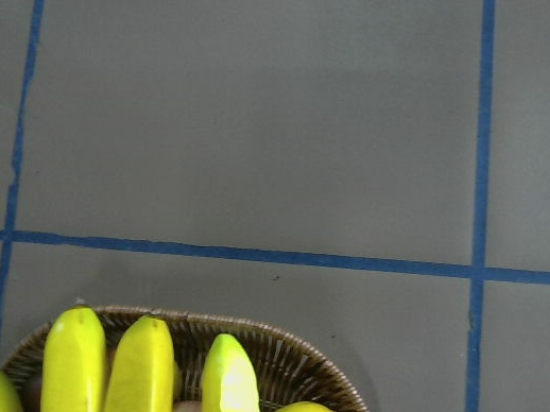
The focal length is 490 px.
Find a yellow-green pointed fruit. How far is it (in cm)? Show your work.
Position in the image: (230, 409)
Opposite edges: (202, 401), (258, 398)
Span in pixels = √((258 − 202)² + (401 − 398)²) = 56 px
Physical span ≈ 3.8 cm
Depth = focal length × physical span ÷ span in pixels = 490 × 3.8 ÷ 56 = 33.2 cm
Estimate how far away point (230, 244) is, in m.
0.41
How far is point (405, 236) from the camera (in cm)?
39.2
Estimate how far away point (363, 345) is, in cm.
38.8
